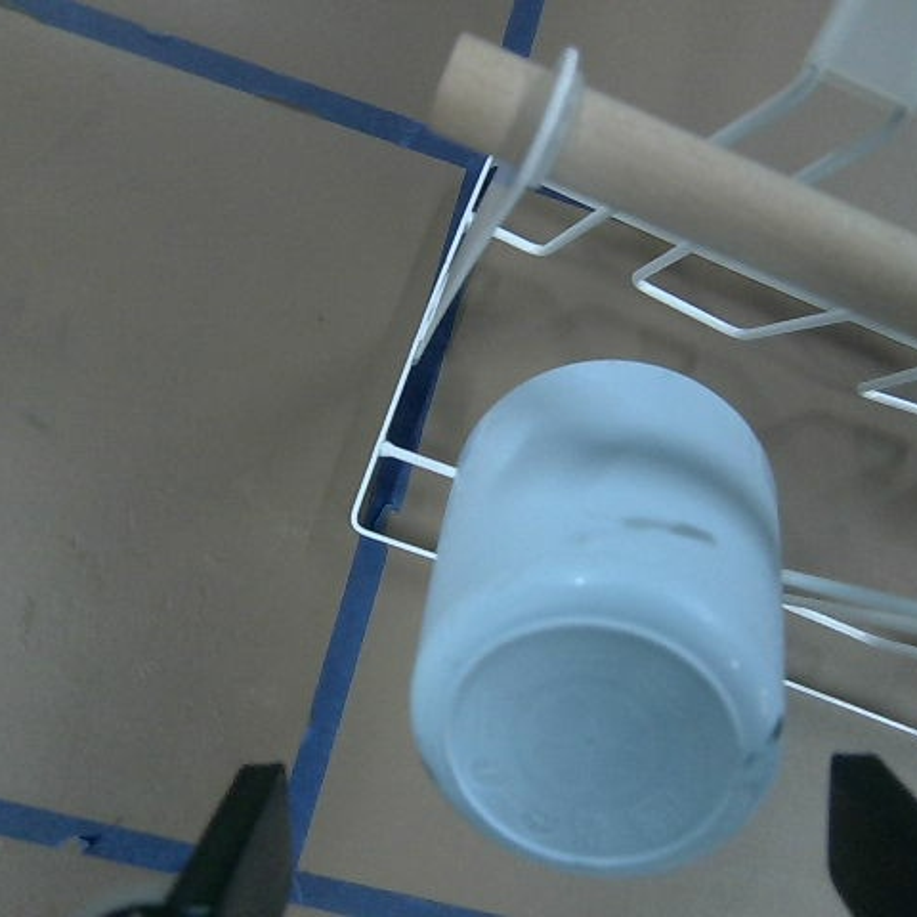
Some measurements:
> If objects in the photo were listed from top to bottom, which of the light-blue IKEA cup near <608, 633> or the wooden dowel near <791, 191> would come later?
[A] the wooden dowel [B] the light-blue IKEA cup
B
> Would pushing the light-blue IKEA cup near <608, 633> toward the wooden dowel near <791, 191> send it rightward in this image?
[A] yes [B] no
A
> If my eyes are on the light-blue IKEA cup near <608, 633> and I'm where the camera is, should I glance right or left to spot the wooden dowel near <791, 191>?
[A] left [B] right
B
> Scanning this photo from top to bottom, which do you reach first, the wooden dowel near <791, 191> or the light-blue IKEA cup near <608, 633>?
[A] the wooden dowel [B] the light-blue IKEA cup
A
